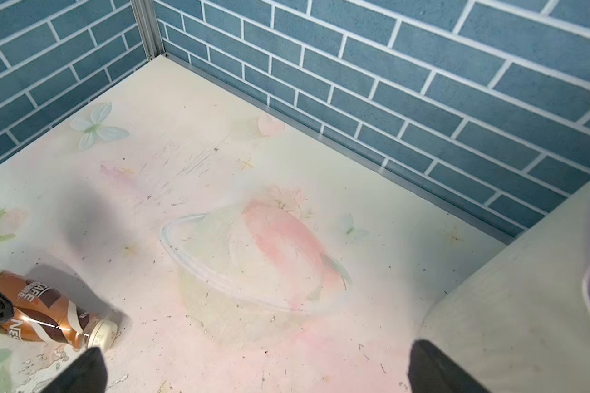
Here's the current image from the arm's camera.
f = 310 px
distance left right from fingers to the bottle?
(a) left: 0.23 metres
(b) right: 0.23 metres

(a)

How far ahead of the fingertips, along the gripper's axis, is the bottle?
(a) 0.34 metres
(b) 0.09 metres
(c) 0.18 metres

(c)

